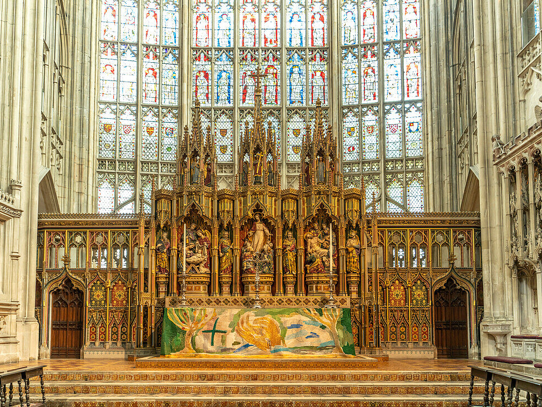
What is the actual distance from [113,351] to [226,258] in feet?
12.7

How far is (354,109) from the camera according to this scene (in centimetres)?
2694

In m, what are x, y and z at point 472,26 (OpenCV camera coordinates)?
(6.05, -5.30, 20.48)

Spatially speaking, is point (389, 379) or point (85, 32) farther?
point (85, 32)

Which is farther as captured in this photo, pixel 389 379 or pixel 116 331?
pixel 116 331

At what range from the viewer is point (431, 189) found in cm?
2520

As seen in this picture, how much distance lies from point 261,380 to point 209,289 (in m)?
4.90

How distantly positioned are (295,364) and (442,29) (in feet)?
53.4

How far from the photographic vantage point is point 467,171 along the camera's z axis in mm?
21456

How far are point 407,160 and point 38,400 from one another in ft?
59.9

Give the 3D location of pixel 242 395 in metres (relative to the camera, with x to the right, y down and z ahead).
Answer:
(-0.49, 3.29, 11.62)

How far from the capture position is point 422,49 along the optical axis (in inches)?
1036

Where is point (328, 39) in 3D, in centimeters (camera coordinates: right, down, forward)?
(233, -663, 2751)

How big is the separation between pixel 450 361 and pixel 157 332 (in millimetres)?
7190

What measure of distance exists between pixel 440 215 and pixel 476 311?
2.68 m

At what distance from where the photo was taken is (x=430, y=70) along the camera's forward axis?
25813 mm

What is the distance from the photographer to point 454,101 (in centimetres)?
2417

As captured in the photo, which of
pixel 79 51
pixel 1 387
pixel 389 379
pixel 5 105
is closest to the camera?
pixel 1 387

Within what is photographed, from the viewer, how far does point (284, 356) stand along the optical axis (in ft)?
47.8

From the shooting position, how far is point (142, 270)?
17133mm

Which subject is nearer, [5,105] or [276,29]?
[5,105]

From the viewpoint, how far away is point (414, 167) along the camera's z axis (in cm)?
2596

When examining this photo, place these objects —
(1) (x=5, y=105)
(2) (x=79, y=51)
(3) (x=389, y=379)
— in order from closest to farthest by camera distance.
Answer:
(3) (x=389, y=379) < (1) (x=5, y=105) < (2) (x=79, y=51)
